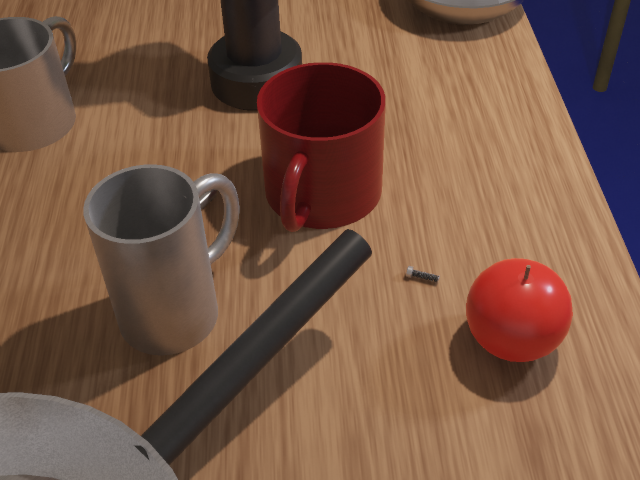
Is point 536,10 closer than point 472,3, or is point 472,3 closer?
point 472,3

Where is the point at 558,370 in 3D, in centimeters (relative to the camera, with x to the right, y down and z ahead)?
(14.6, 8.0, 51.8)

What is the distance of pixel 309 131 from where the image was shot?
0.649 m

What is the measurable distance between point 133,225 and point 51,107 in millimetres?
187

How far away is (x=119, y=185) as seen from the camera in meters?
0.504

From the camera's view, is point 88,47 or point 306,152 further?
point 88,47

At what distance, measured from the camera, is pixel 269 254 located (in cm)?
59.0

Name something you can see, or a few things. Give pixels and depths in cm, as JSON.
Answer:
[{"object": "bolt", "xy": [421, 274], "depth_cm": 56.7}]

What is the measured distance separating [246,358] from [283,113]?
0.743 feet

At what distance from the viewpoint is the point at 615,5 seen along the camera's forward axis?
156.6cm

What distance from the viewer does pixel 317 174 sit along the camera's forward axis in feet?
1.866

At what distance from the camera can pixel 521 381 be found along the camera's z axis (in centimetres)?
51.3

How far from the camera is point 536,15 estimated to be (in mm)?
1897

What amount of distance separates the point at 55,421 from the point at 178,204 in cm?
14.5

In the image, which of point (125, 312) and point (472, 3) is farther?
point (472, 3)

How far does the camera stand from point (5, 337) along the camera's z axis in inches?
21.46

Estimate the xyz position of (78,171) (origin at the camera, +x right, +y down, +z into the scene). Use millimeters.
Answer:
(-187, -53, 656)

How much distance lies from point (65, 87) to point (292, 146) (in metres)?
0.228
